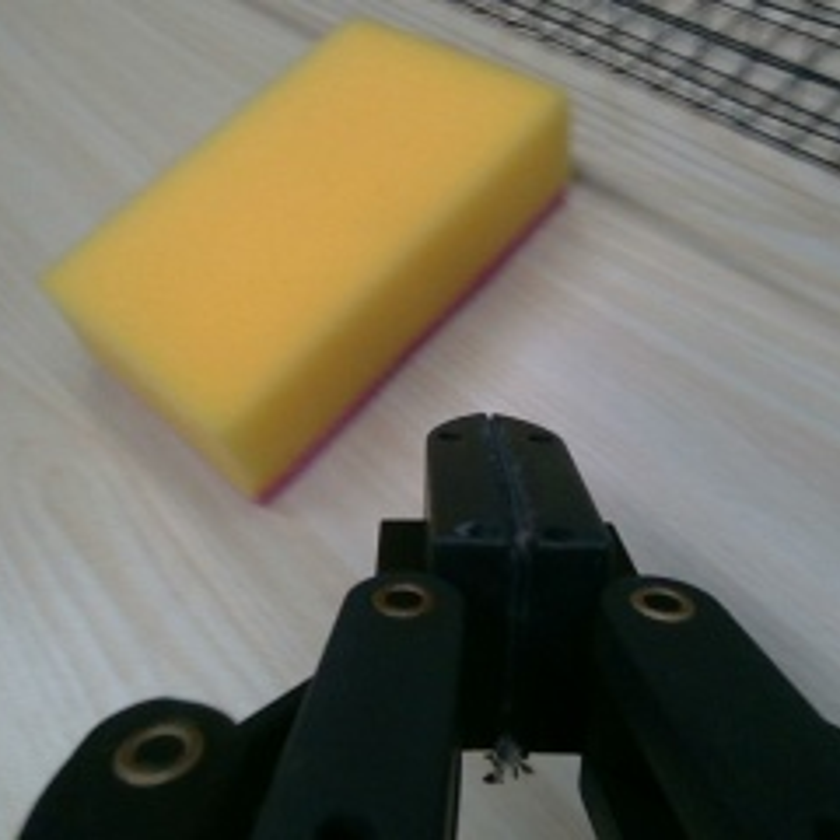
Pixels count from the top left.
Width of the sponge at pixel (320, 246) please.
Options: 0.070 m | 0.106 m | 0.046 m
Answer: 0.070 m
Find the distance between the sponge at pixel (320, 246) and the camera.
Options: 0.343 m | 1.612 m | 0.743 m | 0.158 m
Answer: 0.158 m
